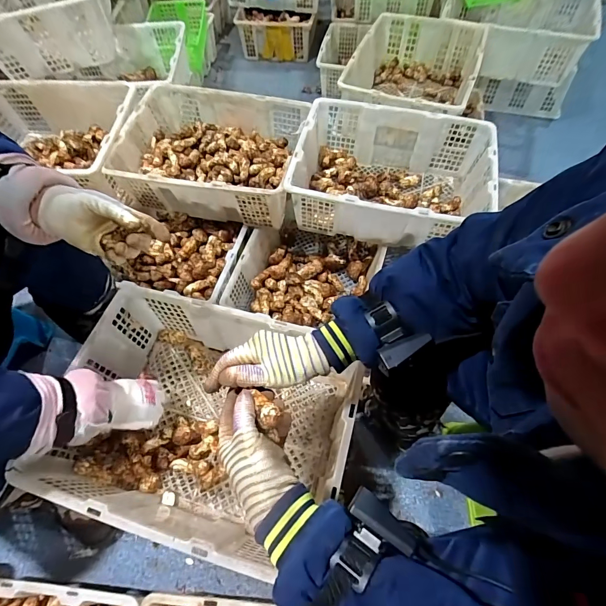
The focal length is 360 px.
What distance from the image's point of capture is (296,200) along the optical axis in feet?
2.849

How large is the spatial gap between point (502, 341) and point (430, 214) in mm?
546

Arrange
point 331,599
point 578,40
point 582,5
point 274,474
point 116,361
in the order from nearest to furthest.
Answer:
point 331,599 < point 274,474 < point 116,361 < point 578,40 < point 582,5

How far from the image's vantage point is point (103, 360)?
2.210 feet

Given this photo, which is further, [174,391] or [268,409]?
[174,391]

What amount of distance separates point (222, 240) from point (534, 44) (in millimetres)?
1132

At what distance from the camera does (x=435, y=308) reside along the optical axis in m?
0.423

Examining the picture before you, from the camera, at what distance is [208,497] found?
2.131 ft

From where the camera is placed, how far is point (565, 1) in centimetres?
125.7

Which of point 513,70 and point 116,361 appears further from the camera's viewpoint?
point 513,70

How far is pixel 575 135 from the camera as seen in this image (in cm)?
134.8

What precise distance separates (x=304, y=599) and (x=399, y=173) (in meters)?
1.014

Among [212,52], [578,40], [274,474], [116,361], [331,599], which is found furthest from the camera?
[212,52]

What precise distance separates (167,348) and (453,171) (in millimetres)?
919

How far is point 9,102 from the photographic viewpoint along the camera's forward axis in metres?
1.105

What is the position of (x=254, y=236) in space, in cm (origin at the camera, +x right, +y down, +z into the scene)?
(-13.3, -18.4, 98.0)

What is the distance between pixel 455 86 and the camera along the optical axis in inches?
49.05

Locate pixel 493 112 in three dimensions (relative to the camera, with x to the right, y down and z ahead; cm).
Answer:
(75.8, -76.0, 141.5)

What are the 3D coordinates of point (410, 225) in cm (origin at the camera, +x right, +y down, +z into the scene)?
(25.3, -18.4, 83.7)

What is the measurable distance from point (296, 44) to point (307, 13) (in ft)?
0.399

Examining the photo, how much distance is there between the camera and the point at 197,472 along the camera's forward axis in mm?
653

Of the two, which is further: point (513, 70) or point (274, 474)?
point (513, 70)

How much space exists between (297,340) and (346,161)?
757mm
